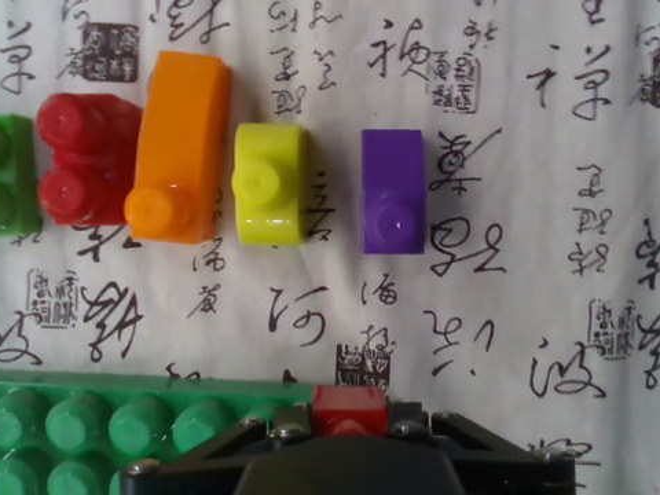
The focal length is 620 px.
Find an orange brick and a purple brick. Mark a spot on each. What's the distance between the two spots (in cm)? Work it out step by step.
Orange brick: pixel (169, 201), depth ~ 27.7 cm
Purple brick: pixel (392, 169), depth ~ 30.1 cm
Gap in the image plane ~ 10.2 cm
Depth gap = 30.1 - 27.7 = 2.4 cm
Straight-line distance = sqrt(gap in the image plane**2 + depth gap**2) = sqrt(10.2**2 + 2.4**2) = 10.5 cm
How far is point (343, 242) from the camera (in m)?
0.331
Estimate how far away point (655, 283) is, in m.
0.331
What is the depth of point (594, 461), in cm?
33.6
